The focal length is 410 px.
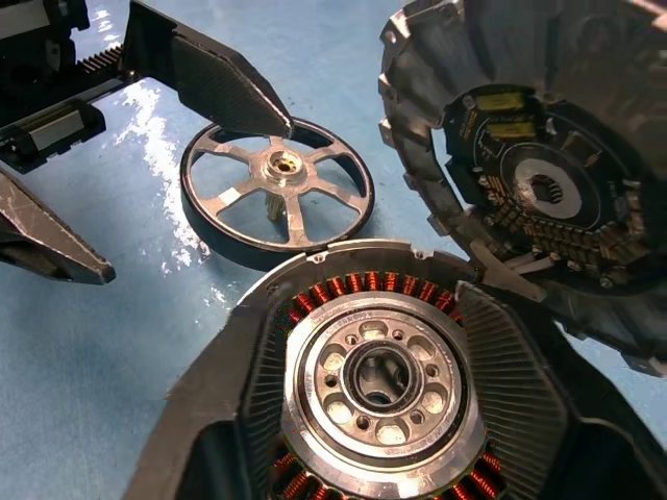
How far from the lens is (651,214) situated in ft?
0.228

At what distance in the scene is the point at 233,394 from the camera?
0.216 feet

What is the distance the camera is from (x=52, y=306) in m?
0.172

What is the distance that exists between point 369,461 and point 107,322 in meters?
0.120

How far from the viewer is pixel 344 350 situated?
4.84 inches

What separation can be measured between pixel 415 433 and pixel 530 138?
0.077 metres

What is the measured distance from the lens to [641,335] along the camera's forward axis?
0.087m

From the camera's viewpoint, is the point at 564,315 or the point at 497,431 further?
the point at 564,315

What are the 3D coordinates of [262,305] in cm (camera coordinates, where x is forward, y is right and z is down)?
(9.4, -1.5, 1.3)

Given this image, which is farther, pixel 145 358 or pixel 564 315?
pixel 145 358

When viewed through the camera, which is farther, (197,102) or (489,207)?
(197,102)

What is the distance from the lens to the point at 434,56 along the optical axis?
0.278 ft

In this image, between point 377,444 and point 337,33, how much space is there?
322 millimetres

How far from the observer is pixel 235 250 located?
162 mm

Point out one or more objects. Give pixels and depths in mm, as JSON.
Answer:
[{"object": "spoked rotor", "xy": [275, 192], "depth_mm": 174}]

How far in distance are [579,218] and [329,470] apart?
0.271 ft

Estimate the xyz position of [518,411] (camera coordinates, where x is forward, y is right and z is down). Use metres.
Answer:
(0.074, 0.034, 0.029)

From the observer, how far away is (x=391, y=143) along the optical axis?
11.4cm
